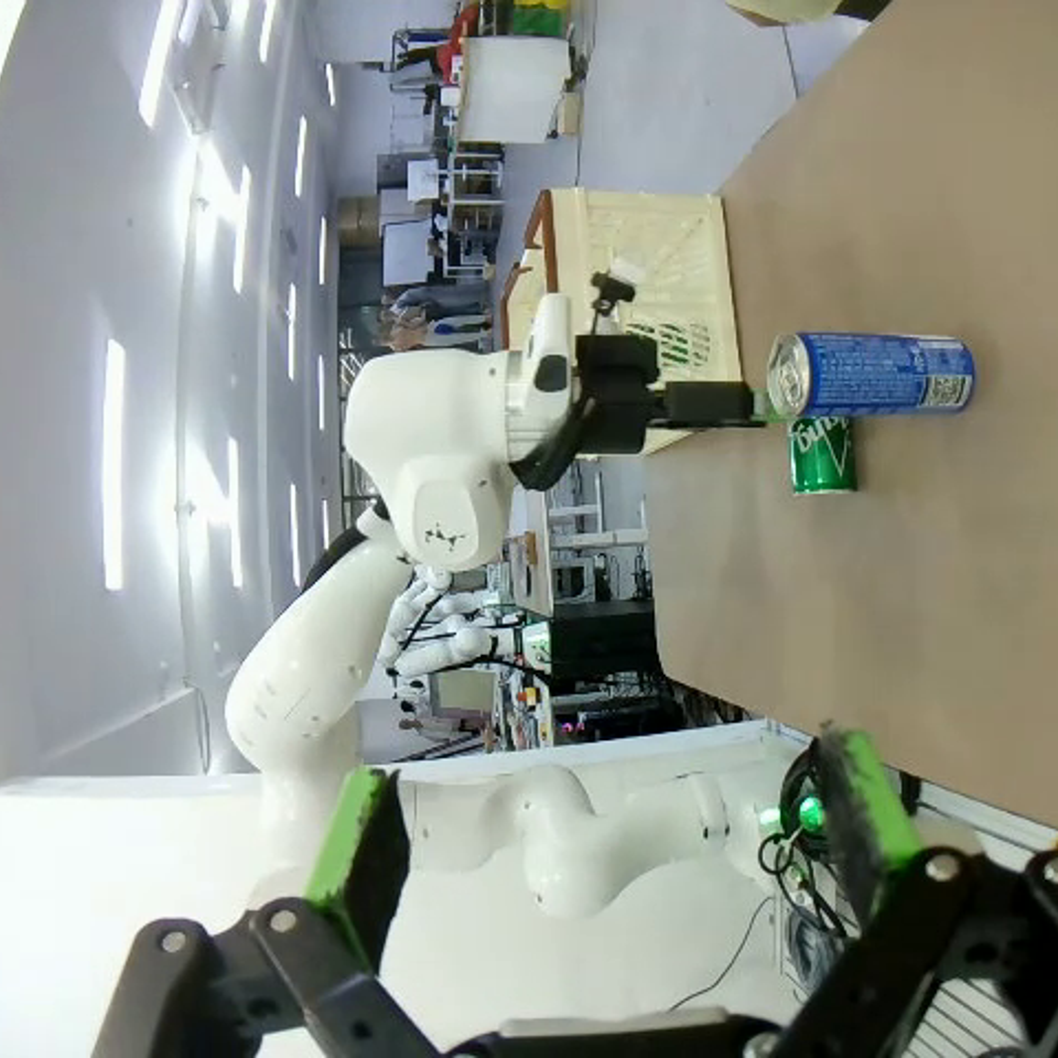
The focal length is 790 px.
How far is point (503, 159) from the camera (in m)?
5.53
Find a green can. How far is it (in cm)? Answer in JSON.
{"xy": [818, 457], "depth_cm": 62.5}
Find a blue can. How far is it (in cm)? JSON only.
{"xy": [873, 371], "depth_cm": 46.2}
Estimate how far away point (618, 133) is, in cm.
383.4
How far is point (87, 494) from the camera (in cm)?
267.5
